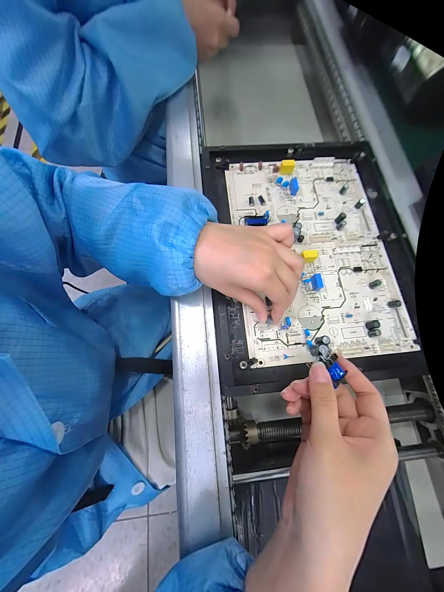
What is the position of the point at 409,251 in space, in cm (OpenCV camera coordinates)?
(23.6, -5.7, 27.2)

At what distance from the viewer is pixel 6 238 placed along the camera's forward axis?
16.9 cm

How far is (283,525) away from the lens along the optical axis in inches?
5.90

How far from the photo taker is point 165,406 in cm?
38.5

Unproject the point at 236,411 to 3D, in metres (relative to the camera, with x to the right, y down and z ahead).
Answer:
(0.019, 0.151, 0.282)

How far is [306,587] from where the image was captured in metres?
0.12

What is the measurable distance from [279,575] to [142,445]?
10.88 inches

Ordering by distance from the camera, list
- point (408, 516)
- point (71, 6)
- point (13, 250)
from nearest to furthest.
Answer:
1. point (13, 250)
2. point (71, 6)
3. point (408, 516)

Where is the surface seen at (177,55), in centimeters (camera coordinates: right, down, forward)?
(-6.2, -32.9, 29.5)

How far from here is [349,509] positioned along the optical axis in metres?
0.13

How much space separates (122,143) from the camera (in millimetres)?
349

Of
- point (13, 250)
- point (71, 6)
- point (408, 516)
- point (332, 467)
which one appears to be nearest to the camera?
point (332, 467)

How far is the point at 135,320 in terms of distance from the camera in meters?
0.40

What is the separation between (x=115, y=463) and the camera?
0.32m

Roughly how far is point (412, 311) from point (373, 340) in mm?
63

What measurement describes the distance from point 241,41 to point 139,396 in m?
0.71

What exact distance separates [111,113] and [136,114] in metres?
0.04

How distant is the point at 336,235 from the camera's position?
0.28 m

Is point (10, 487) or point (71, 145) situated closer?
point (10, 487)

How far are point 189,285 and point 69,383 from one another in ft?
0.51

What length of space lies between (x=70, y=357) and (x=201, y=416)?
0.14 meters

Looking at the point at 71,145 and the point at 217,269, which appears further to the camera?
the point at 71,145
